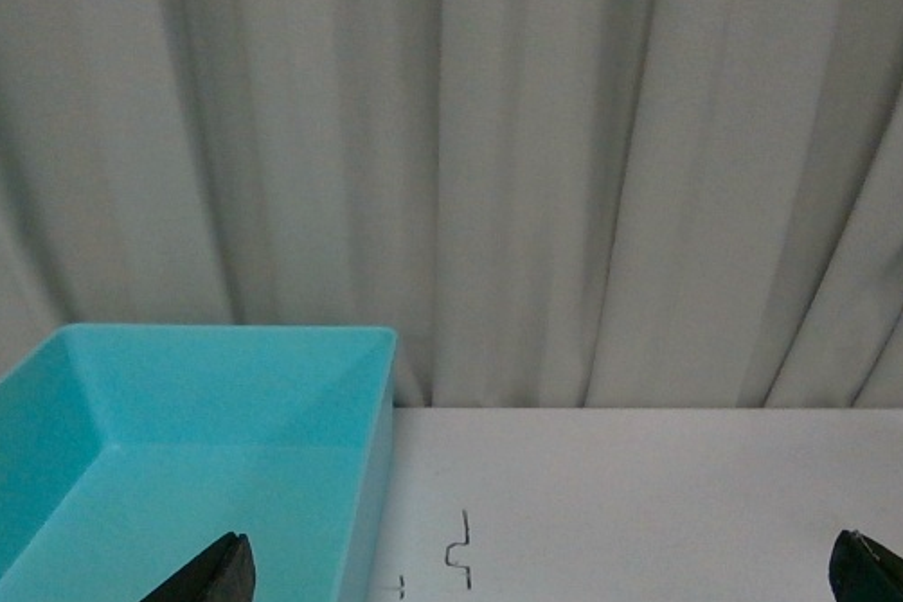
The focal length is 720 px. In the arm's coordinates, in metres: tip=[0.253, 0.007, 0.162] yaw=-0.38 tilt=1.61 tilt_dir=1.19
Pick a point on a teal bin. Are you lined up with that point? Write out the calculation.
Teal bin: at (126, 557)
Spot straight below the gripper: below the image
Offset right in the image ~ -0.217 m
Offset up in the image ~ 0.269 m
Image right, in the arm's axes = (cos(yaw), sin(yaw)) = (cos(-0.38), sin(-0.38)) = (0.929, -0.371)
Image up, in the arm's axes = (-sin(yaw), cos(yaw)) = (0.371, 0.929)
Move = offset right * image right + offset up * image up = -0.217 * (0.929, -0.371) + 0.269 * (0.371, 0.929) = (-0.102, 0.330) m
Target = tip + move = (0.253, 0.007) + (-0.102, 0.330) = (0.151, 0.337) m
Distance to move = sqrt((-0.102)**2 + 0.330**2) = 0.345 m
Lined up (within 0.02 m)? 0.345 >= 0.02, so no
